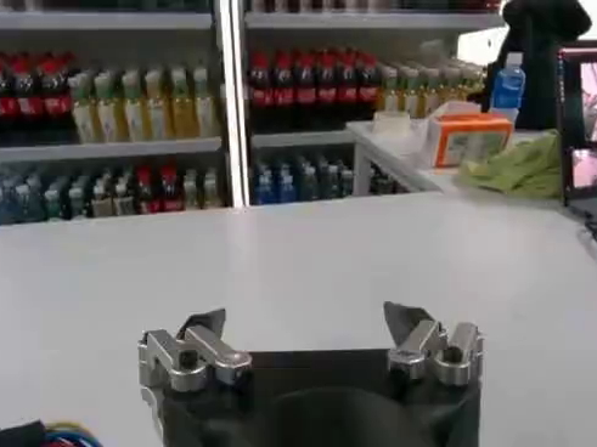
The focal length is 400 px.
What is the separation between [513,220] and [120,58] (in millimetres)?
1426

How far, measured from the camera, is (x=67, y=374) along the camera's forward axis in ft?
1.018

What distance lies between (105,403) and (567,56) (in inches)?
28.68

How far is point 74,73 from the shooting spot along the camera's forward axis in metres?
1.270

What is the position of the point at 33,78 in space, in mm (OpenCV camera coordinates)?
(-772, -422, 1165)

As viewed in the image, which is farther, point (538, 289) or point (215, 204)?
point (215, 204)

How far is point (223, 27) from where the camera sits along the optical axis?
3.463 ft

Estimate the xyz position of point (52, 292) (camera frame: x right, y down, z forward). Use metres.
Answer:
(-0.254, 0.071, 0.410)

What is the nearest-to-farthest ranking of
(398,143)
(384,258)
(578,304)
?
1. (578,304)
2. (384,258)
3. (398,143)

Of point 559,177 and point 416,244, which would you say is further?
point 559,177

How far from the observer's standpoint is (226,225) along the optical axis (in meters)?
0.550

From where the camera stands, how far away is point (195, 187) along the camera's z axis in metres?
1.351

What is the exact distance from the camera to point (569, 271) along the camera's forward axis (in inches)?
17.80

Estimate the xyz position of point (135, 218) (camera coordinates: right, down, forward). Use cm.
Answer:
(-23.4, -0.8, 57.6)

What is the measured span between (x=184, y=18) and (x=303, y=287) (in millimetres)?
1044

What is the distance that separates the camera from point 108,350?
1.101 feet

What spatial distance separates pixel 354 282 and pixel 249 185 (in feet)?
2.907

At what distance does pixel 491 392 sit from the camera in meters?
0.297

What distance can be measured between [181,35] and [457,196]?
124.4 centimetres

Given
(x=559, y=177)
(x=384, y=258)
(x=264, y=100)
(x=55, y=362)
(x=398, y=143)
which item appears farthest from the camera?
(x=264, y=100)

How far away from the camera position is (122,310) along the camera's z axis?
1.259ft

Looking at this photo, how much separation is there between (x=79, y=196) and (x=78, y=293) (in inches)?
40.14

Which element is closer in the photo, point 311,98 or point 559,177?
point 559,177
